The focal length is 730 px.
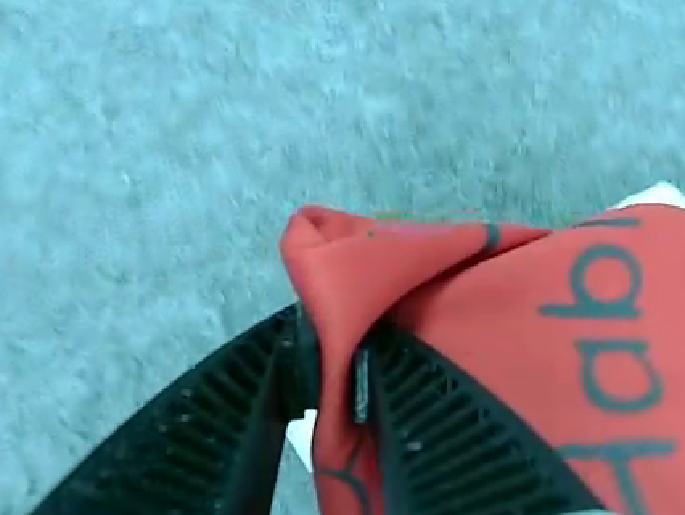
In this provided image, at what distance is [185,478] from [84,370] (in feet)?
0.438

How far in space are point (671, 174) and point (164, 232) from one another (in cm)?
19.1

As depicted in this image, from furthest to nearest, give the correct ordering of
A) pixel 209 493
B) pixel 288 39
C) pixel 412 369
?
1. pixel 288 39
2. pixel 412 369
3. pixel 209 493

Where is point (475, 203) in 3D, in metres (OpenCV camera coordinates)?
(0.047, -0.019, 0.257)

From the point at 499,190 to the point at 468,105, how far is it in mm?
35

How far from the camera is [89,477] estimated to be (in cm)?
9.1

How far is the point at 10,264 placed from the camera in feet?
0.718

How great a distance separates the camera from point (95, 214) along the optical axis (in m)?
0.229

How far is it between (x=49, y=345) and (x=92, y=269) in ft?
0.081

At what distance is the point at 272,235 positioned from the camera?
239 millimetres

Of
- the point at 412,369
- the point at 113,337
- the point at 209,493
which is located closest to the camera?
the point at 209,493

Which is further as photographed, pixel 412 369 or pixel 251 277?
pixel 251 277

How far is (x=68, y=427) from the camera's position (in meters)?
0.208

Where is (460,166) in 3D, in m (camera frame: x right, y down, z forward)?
(0.043, -0.033, 0.261)

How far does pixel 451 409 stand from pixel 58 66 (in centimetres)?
19.5

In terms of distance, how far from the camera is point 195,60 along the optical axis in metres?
0.253

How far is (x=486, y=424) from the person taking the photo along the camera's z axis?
100 millimetres

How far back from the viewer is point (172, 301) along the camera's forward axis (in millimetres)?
225

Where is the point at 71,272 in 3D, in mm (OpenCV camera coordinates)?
(-81, 4, 222)

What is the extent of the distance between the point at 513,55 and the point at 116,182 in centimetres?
15.8

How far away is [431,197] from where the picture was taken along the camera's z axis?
25.5 centimetres

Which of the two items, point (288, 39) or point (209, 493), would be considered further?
point (288, 39)

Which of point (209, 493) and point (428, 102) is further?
point (428, 102)
